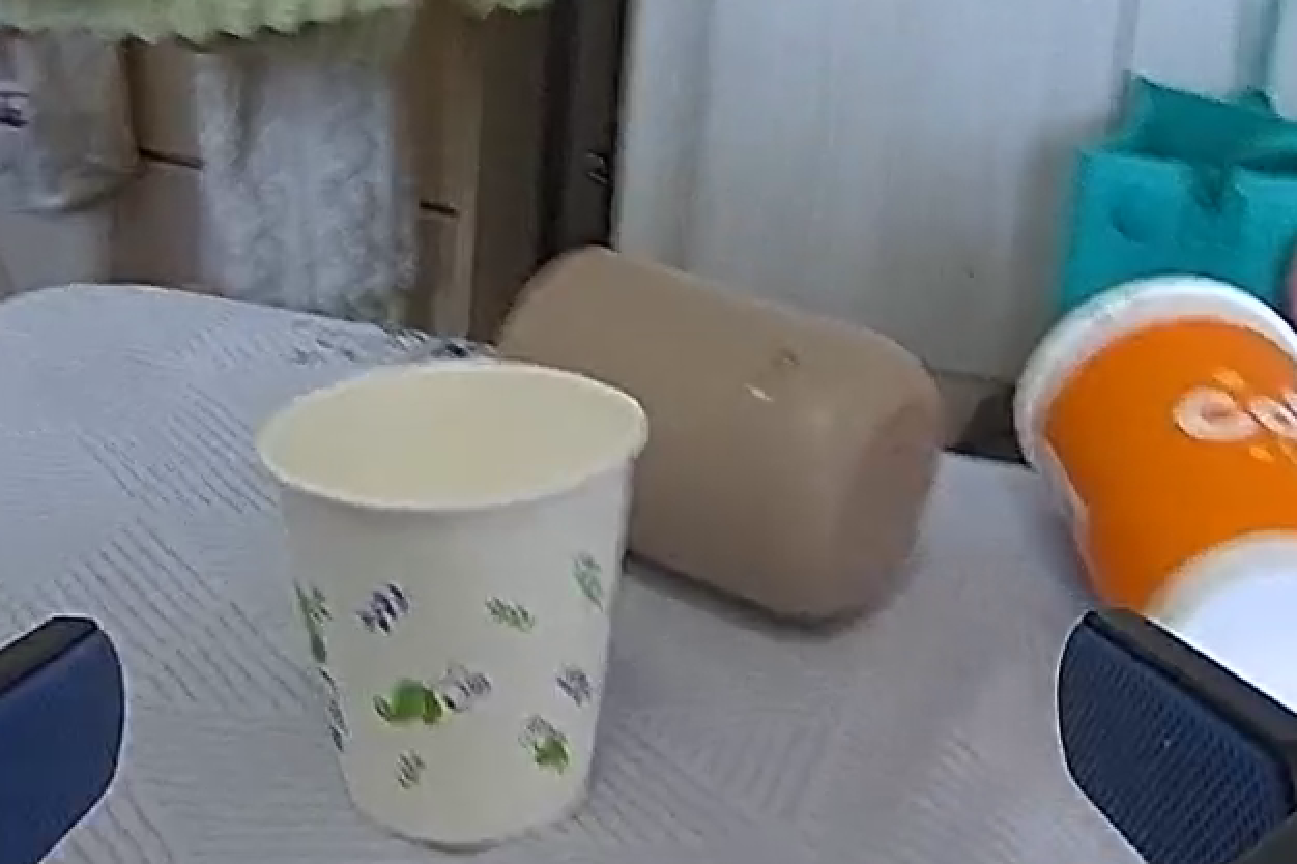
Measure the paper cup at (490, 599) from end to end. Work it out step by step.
True size: about 9.5 cm
Opposite edges: (436, 364), (543, 826)
Apparent size = sqrt((543 - 436)^2 + (826 - 364)^2) = 474 px
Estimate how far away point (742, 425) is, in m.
0.36
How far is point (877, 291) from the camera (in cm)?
109.5
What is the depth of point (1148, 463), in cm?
36.1
